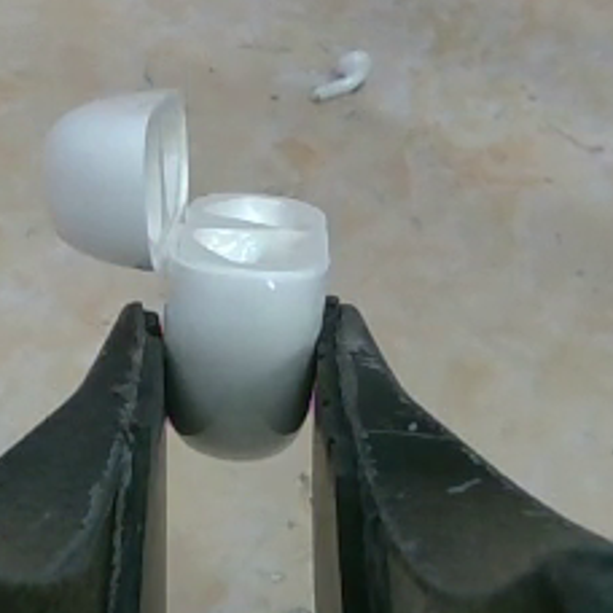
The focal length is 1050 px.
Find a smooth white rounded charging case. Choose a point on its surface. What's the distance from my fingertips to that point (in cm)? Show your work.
Where the fingertips would meet: at (248, 333), depth ≈ 14.9 cm
Smooth white rounded charging case: at (243, 262), depth ≈ 12.8 cm
Forward = object depth - fingertip depth = 12.8 - 14.9 = -2.1 cm
Right of the fingertips ≈ -0.1 cm
Down from the fingertips ≈ -1.1 cm
Total distance = √(forward² + right² + down²) = √((-2.1)² + (-0.1)² + (-1.1)²) = 2.4 cm
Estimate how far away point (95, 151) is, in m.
0.129
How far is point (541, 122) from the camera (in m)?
0.432
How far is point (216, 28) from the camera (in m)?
0.492
